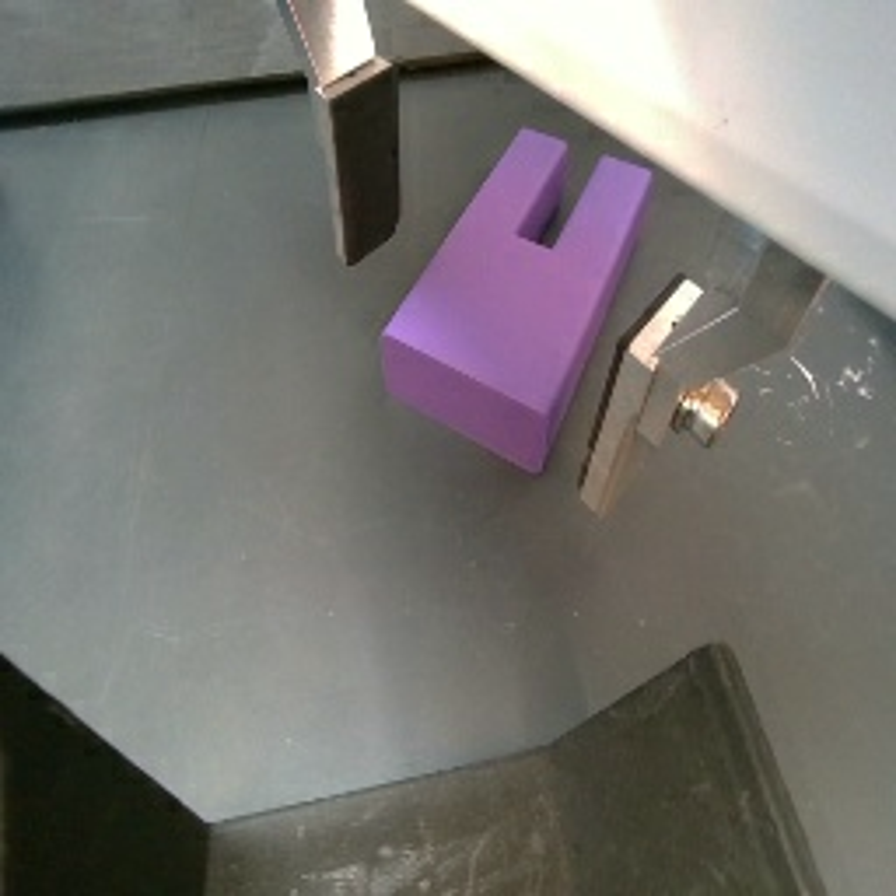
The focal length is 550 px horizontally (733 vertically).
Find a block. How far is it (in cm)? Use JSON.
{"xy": [491, 344], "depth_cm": 15.4}
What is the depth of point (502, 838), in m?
0.108
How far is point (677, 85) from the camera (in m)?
0.067
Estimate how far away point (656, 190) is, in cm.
22.4
